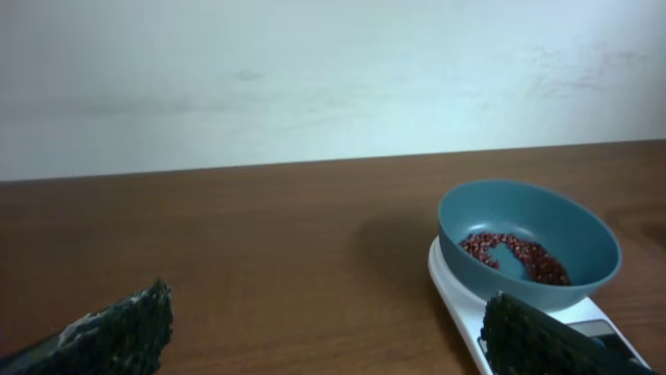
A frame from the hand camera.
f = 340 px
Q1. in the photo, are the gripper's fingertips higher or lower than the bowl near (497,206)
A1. lower

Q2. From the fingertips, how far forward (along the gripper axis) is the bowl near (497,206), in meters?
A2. 0.300 m

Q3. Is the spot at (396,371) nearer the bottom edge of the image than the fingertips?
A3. yes

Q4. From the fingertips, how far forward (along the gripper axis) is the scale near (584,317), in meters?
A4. 0.181 m

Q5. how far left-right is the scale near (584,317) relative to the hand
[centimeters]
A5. right by 25.9 cm

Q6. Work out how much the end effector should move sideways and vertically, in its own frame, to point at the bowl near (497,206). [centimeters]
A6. right by 20.6 cm; down by 13.5 cm

